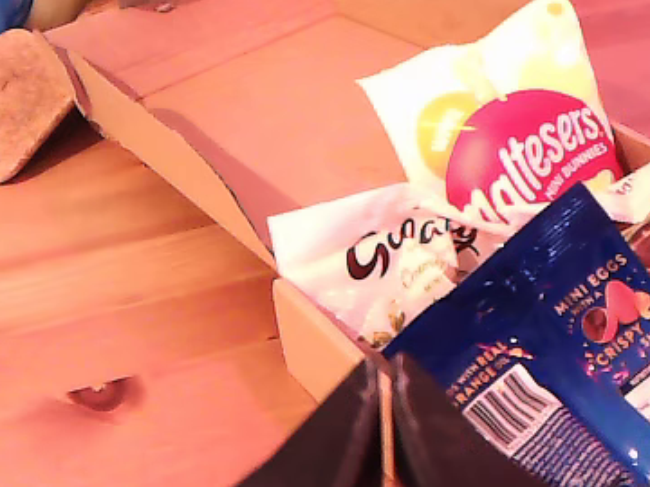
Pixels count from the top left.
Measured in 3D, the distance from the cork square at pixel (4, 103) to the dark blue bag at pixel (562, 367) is 38.2 cm.
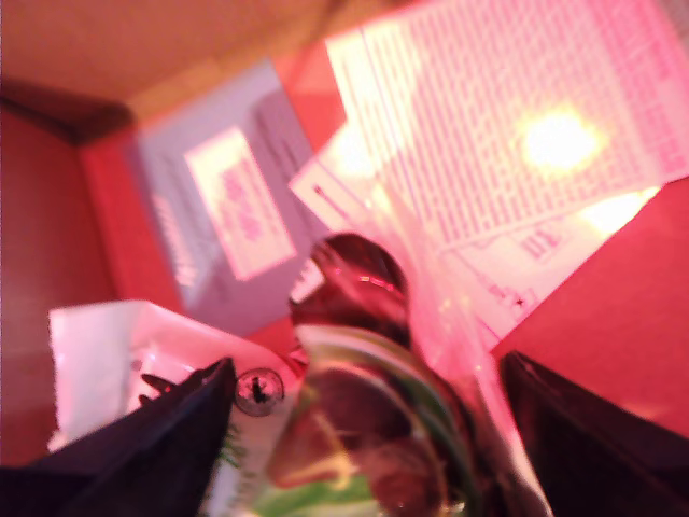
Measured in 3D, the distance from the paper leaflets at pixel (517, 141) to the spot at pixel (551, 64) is 2.4 cm.
